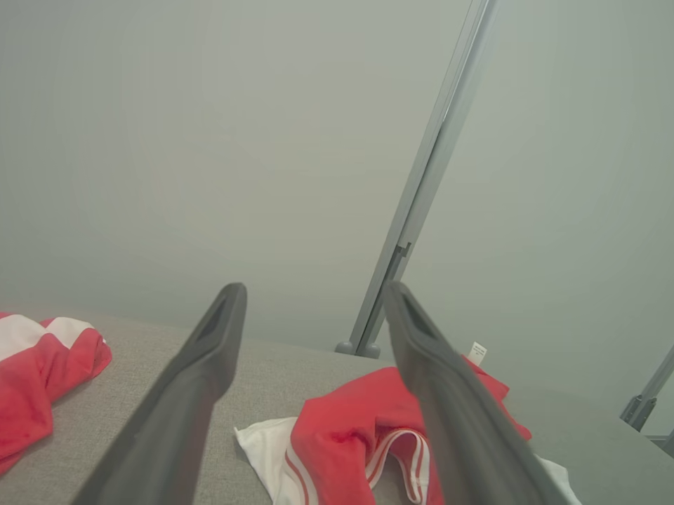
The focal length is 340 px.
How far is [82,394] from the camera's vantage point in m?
0.269

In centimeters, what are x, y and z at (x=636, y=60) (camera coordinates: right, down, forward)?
(63.5, -40.8, 74.1)

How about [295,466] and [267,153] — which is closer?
[295,466]

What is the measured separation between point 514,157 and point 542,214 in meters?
0.160

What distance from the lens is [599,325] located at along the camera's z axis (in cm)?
95.1

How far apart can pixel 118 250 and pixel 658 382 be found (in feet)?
5.011

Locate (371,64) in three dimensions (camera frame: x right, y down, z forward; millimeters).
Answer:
(62, -337, 633)

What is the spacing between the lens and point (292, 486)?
247 millimetres

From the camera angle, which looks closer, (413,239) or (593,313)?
(413,239)

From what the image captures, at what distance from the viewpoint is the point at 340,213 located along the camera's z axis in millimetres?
700

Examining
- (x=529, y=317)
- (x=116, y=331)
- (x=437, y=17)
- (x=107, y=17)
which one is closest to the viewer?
(x=116, y=331)

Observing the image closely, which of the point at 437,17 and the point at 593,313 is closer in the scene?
the point at 437,17

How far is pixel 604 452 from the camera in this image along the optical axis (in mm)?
439

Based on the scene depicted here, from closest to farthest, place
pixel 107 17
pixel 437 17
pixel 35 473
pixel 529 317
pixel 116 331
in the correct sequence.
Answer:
pixel 35 473 < pixel 116 331 < pixel 107 17 < pixel 437 17 < pixel 529 317

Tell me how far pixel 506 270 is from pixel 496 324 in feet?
0.481

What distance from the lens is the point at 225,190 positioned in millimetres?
630

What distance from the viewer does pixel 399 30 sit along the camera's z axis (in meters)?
0.626

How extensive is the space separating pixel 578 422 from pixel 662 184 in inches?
27.33

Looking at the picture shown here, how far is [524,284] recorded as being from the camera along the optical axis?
2.816 ft

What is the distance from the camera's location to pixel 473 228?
78.6 cm

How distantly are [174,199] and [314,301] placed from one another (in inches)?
13.49

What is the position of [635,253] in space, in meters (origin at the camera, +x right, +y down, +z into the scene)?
(0.768, 0.003, 0.898)

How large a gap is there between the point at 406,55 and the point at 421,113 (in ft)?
0.344
